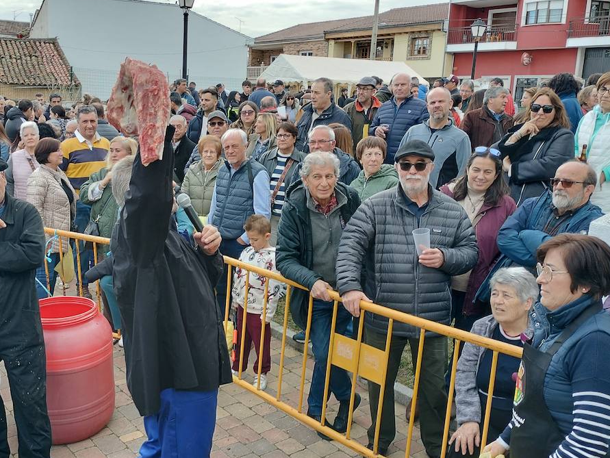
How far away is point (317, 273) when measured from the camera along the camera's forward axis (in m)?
4.36

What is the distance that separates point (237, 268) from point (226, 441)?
1505 mm

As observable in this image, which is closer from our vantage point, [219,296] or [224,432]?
[224,432]

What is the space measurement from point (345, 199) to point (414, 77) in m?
16.8

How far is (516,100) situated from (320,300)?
113 ft

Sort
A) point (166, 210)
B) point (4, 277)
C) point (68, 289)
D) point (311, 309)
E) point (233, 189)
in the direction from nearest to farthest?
point (166, 210), point (4, 277), point (311, 309), point (233, 189), point (68, 289)

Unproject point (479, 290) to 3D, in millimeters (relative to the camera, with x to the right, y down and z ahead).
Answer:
(1250, 447, 4440)

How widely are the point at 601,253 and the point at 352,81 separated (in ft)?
90.4

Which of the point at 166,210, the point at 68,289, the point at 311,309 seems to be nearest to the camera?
the point at 166,210

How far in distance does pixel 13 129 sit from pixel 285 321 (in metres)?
6.41

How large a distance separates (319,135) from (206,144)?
132cm

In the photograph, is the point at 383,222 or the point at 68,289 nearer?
the point at 383,222

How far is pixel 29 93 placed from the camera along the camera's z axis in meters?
25.6

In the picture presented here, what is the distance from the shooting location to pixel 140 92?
7.06ft

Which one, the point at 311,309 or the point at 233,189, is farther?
the point at 233,189

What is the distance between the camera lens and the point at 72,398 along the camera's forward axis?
4.06 metres

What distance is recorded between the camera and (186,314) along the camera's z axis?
272 cm

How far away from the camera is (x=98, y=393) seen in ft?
13.8

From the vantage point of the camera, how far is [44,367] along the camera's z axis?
365 centimetres

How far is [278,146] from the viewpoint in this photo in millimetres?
6215

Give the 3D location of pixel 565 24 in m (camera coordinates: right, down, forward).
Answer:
(13.98, -11.08, 33.79)

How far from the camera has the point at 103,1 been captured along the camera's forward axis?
111ft

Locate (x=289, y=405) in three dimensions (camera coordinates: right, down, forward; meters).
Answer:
(-0.13, 1.41, 4.71)
